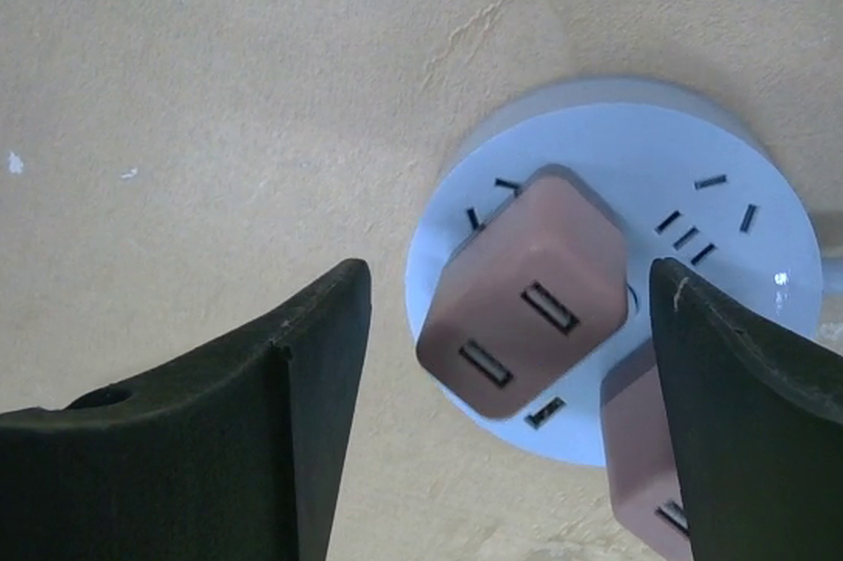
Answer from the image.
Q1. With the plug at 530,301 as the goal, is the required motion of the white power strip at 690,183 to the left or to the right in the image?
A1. Left

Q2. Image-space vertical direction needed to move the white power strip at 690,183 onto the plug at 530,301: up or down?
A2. Down

